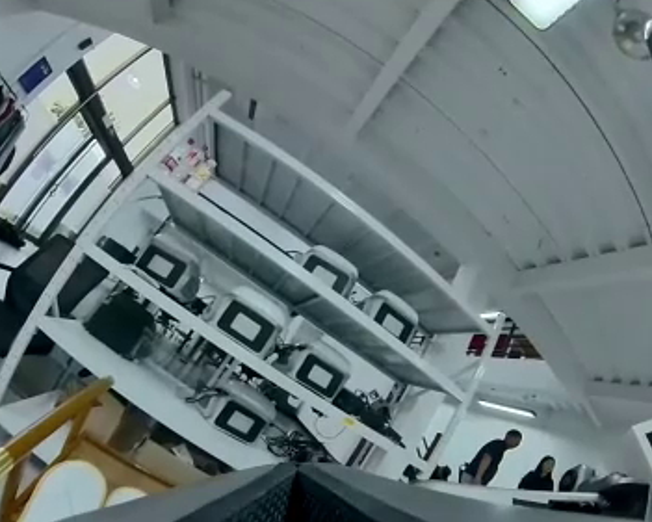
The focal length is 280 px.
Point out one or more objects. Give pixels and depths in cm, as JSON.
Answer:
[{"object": "slippers", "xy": [71, 493], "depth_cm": 22.7}]

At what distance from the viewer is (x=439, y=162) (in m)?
2.132

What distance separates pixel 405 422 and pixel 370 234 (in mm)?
1230

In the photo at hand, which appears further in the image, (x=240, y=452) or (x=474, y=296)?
(x=474, y=296)

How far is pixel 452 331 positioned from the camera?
1792 millimetres

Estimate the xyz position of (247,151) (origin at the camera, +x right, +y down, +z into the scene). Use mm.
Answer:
(-390, -582, 1440)

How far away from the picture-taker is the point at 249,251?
1.362m

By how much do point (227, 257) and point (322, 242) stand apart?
1.980ft

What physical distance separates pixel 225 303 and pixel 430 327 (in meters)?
1.453

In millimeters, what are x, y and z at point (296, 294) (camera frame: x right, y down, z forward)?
(-164, 184, 1560)

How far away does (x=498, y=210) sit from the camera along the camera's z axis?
6.980 feet

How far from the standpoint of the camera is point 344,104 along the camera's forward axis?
2.088m

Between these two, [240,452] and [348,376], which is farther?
[348,376]

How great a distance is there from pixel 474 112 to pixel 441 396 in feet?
6.134

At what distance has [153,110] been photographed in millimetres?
5412

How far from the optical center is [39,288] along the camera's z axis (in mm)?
1081

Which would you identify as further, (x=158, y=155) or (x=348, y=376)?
(x=348, y=376)

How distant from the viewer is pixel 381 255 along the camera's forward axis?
158.8cm
